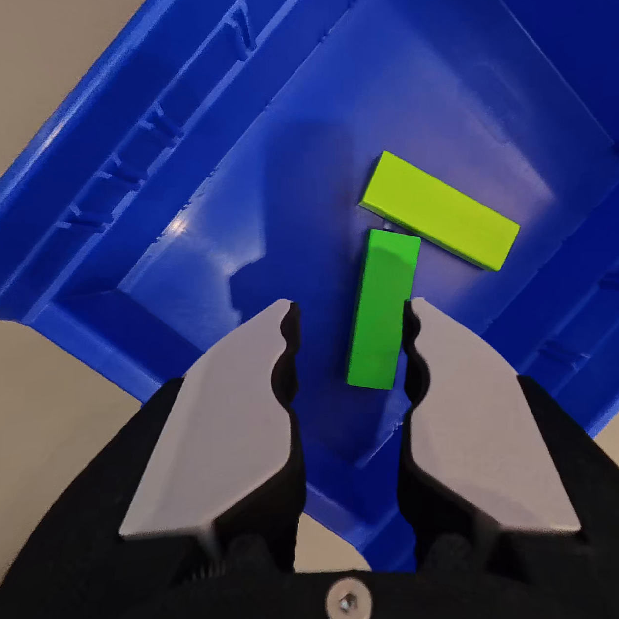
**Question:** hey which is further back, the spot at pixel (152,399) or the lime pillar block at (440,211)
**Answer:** Of the spot at pixel (152,399) and the lime pillar block at (440,211), the camera is farther from the lime pillar block at (440,211).

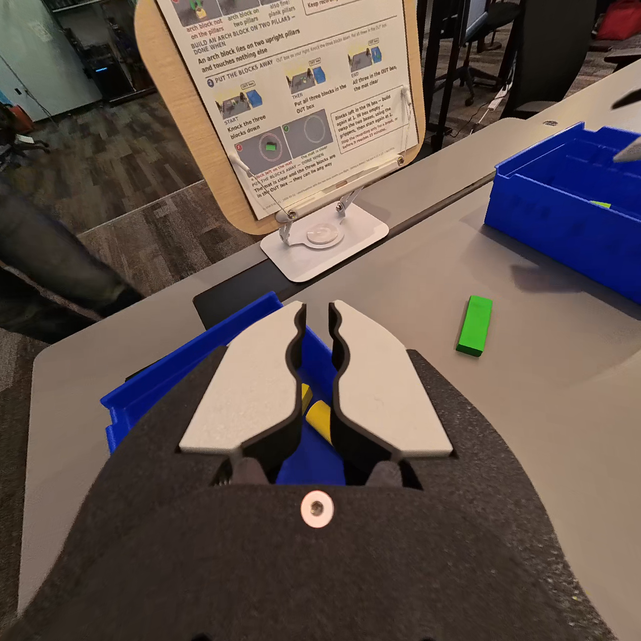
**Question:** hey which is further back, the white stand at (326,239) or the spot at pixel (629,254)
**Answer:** Of the white stand at (326,239) and the spot at pixel (629,254), the camera is farther from the white stand at (326,239).

